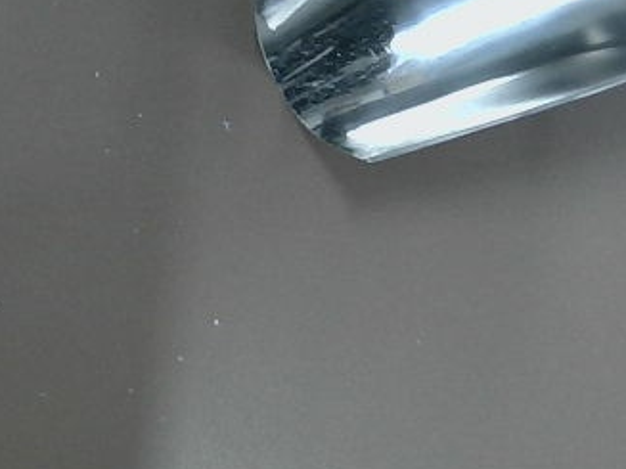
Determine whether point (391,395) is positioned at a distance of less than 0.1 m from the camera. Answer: no
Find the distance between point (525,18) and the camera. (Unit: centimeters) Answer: 25.6 cm
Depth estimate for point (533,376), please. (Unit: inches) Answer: 11.4 in
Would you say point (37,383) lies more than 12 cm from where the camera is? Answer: yes
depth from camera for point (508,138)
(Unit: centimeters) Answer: 28.2 cm
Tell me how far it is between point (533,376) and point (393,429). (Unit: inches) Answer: 1.9 in
